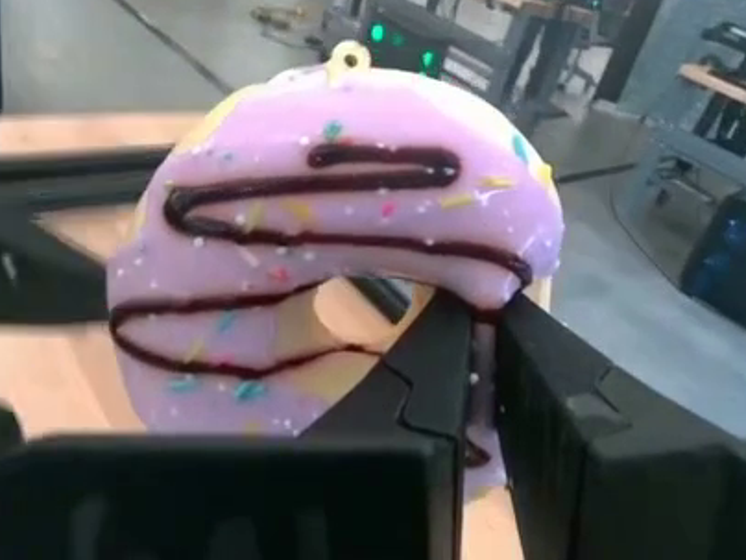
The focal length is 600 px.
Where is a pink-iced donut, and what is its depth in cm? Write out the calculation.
Pixel: (351, 170)
Endpoints: (118, 355), (503, 116)
Apparent span = sqrt((503 - 118)^2 + (355 - 116)^2) = 453 px
True span ≈ 7.6 cm
Distance = focal length * true span / apparent span = 600 * 7.6 / 453 = 10.1 cm
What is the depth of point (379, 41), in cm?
343.1
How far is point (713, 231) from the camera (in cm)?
245.3
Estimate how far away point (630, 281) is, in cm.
248.3
